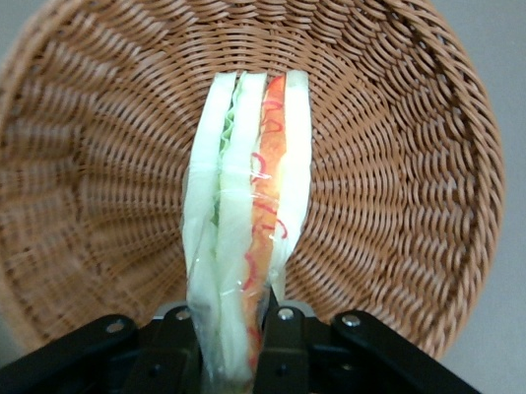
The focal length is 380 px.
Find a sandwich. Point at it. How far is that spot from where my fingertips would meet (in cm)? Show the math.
Where the fingertips would meet: pixel (239, 285), depth ~ 16.3 cm
Sandwich: pixel (246, 227), depth ~ 13.2 cm
Ahead = object depth - fingertip depth = 13.2 - 16.3 = -3.1 cm
Right of the fingertips ~ 0.5 cm
Down from the fingertips ~ -3.0 cm
Distance = sqrt(ahead**2 + right**2 + down**2) = sqrt((-3.1)**2 + 0.5**2 + (-3.0)**2) = 4.3 cm
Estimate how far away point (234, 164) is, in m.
0.143
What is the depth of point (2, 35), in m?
0.246
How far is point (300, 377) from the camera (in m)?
0.084
